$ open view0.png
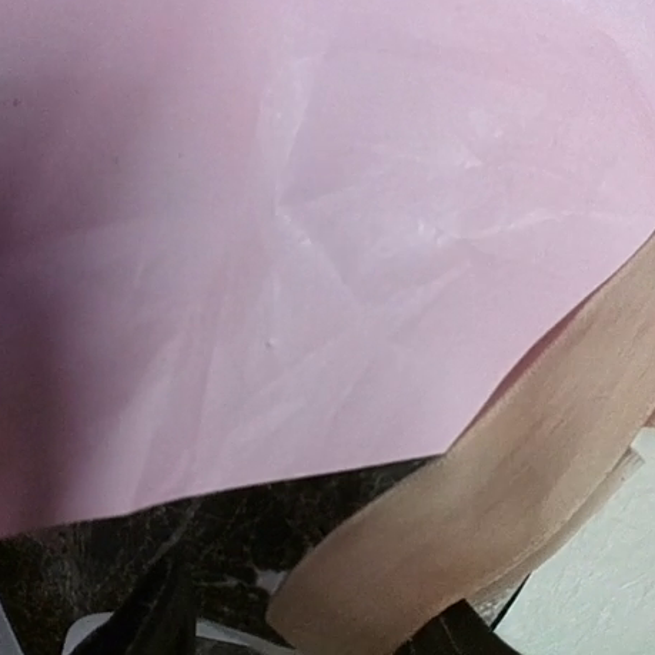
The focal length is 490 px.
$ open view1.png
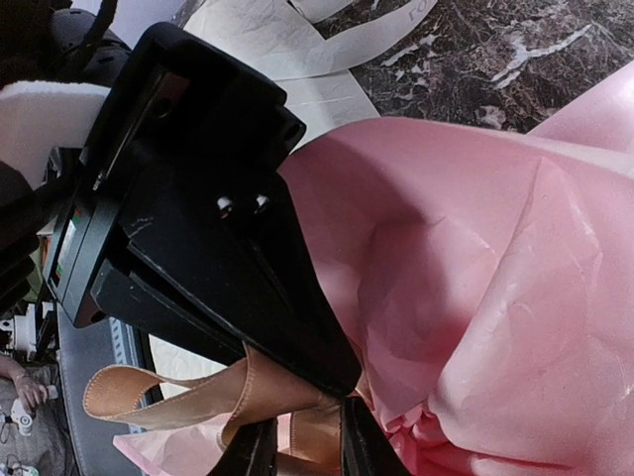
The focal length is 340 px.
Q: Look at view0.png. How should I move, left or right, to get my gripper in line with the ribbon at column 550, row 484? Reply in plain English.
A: To line up with the ribbon at column 550, row 484, the gripper must shift right.
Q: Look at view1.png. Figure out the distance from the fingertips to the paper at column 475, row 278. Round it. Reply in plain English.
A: The paper at column 475, row 278 lies roughly 6 centimeters from the fingertips.
